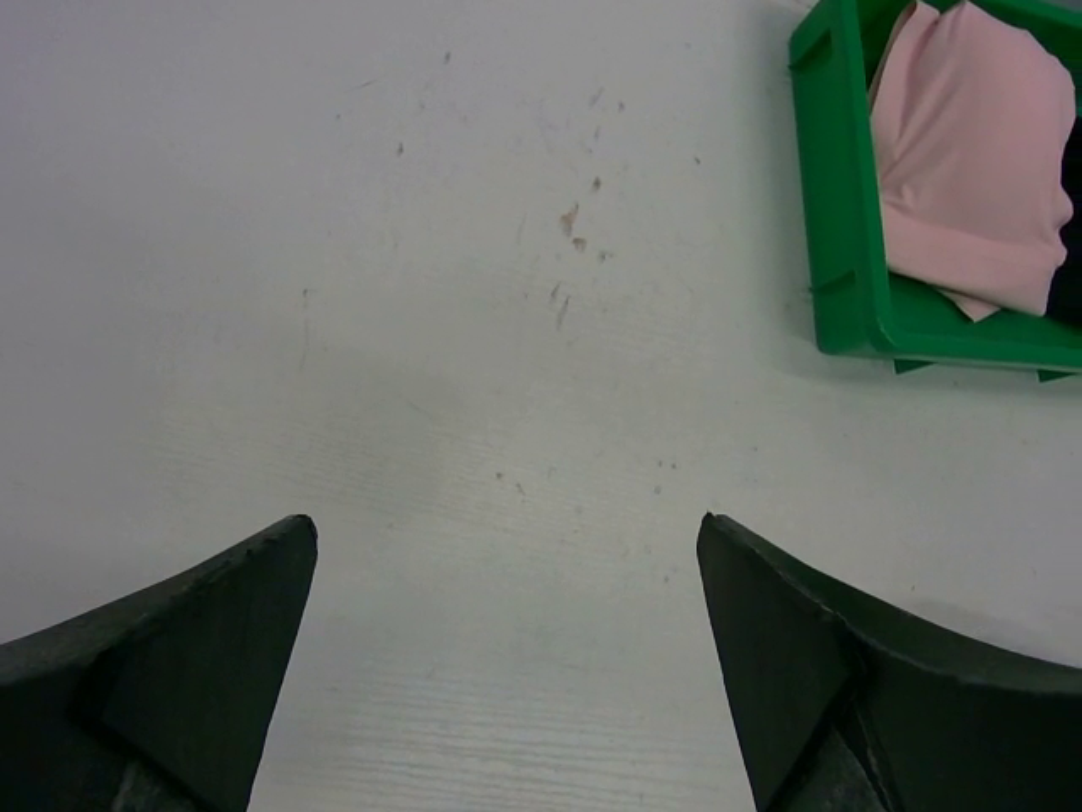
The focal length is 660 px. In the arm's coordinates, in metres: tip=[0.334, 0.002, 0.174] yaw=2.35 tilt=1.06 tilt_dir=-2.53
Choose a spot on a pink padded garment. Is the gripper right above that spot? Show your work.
Pink padded garment: pixel (971, 100)
Where the gripper would land: (425, 530)
Error right in the image ~ 0.304 m
Error up in the image ~ 0.252 m
Image right, in the arm's axes = (cos(yaw), sin(yaw)) = (cos(2.35), sin(2.35)) = (-0.703, 0.711)
Image up, in the arm's axes = (-sin(yaw), cos(yaw)) = (-0.711, -0.703)
Move = error right * image right + error up * image up = 0.304 * (-0.703, 0.711) + 0.252 * (-0.711, -0.703) = (-0.393, 0.039) m
Target = tip + move = (0.334, 0.002) + (-0.393, 0.039) = (-0.059, 0.041) m
Length of the move = sqrt((-0.393)**2 + 0.039**2) = 0.395 m
Lined up (within 0.02 m)? 0.395 >= 0.02, so no
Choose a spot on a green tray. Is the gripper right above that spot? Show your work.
Green tray: pixel (876, 313)
Where the gripper would land: (425, 530)
Error right in the image ~ 0.217 m
Error up in the image ~ 0.109 m
Image right, in the arm's axes = (cos(yaw), sin(yaw)) = (cos(2.35), sin(2.35)) = (-0.703, 0.711)
Image up, in the arm's axes = (-sin(yaw), cos(yaw)) = (-0.711, -0.703)
Move = error right * image right + error up * image up = 0.217 * (-0.703, 0.711) + 0.109 * (-0.711, -0.703) = (-0.230, 0.078) m
Target = tip + move = (0.334, 0.002) + (-0.230, 0.078) = (0.104, 0.080) m
Length of the move = sqrt((-0.230)**2 + 0.078**2) = 0.243 m
Lined up (within 0.02 m)? 0.243 >= 0.02, so no
